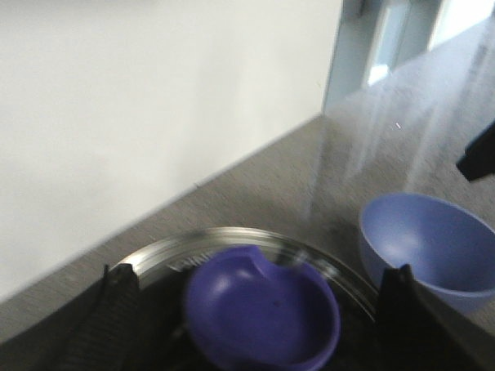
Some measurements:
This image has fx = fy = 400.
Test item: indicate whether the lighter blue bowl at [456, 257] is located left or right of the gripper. From what I can see, right.
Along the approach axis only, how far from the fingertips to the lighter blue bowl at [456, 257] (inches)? Approx. 11.4 in.
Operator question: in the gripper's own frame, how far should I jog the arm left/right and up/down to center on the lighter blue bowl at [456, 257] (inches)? The gripper should go 8.6 in to the right and 6.5 in down.
